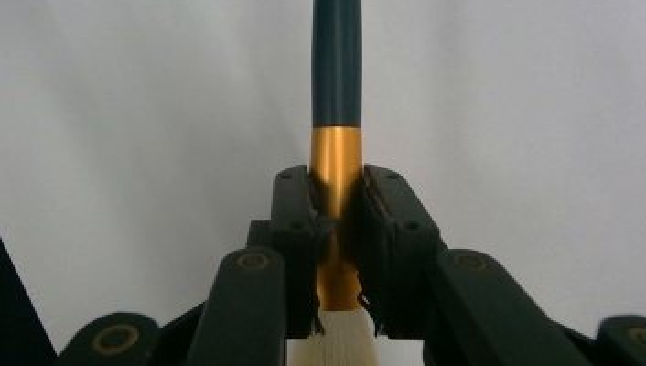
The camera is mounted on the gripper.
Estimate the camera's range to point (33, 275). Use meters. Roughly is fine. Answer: 0.18
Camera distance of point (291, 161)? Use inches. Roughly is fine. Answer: 7
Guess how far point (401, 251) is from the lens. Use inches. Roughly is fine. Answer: 3
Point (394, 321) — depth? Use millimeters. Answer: 76
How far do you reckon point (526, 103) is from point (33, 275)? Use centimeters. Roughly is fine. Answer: 24
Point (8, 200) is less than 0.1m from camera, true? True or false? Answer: False
